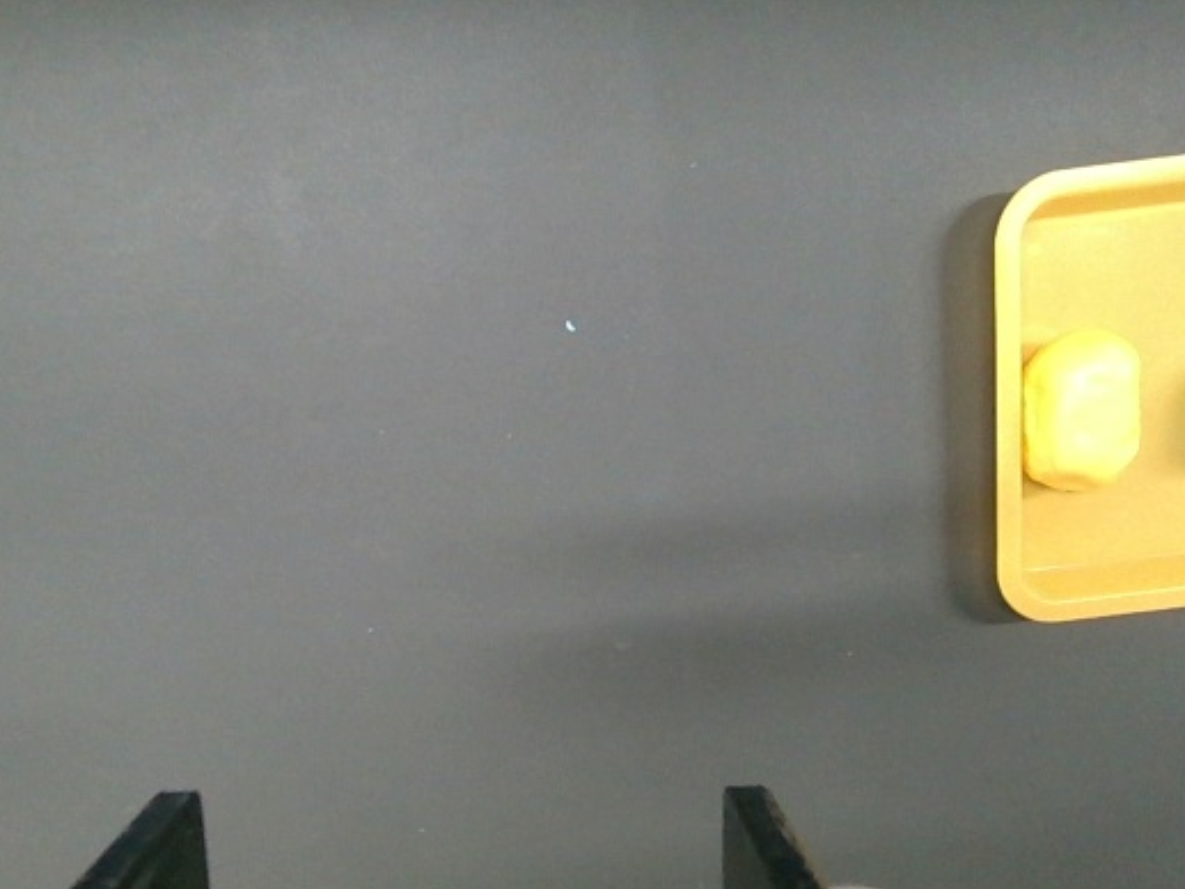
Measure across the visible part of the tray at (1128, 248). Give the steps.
Physical span ≈ 26.3 cm
Edge pixels: (1121, 163), (1121, 612)
Span in the image = 612 - 163 = 449 px
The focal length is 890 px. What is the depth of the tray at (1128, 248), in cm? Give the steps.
Distance = focal length · physical span / span in the image = 890 · 26.3 / 449 = 52.1 cm
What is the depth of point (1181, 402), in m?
0.537
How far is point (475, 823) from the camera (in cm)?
59.2
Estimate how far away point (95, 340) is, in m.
0.522
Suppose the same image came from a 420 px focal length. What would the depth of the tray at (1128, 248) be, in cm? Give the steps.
Distance = focal length · physical span / span in the image = 420 · 26.3 / 449 = 24.6 cm
